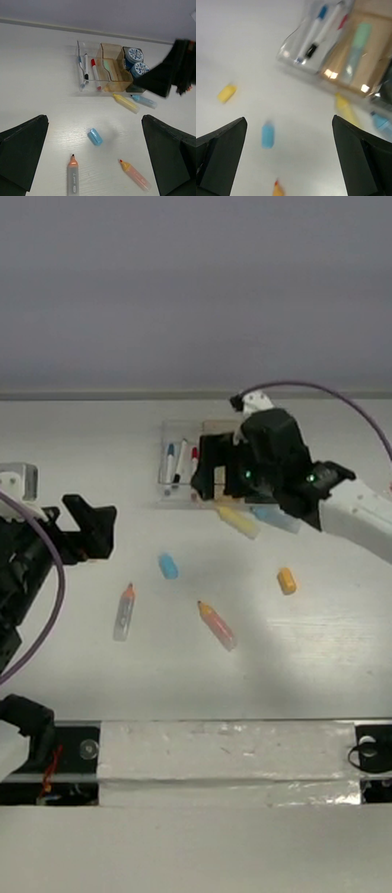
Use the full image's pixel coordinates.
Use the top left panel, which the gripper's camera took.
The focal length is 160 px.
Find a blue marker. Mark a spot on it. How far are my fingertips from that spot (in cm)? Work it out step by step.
Where the fingertips would meet: pixel (94, 117), depth ≈ 14.9 cm
Blue marker: pixel (144, 100), depth ≈ 55.1 cm
Ahead = object depth − fingertip depth = 55.1 − 14.9 = 40.2 cm
Right of the fingertips ≈ 15.6 cm
Down from the fingertips ≈ -1.5 cm
Distance = √(ahead² + right² + down²) = √(40.2² + 15.6² + (-1.5)²) = 43.1 cm
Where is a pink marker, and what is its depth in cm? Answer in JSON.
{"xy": [135, 175], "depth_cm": 41.3}
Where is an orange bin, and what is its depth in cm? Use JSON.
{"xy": [118, 84], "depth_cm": 49.2}
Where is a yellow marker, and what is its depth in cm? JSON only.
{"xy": [125, 103], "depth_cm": 51.7}
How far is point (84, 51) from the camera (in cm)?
57.9
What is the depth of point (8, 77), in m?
0.435
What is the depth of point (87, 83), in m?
0.509
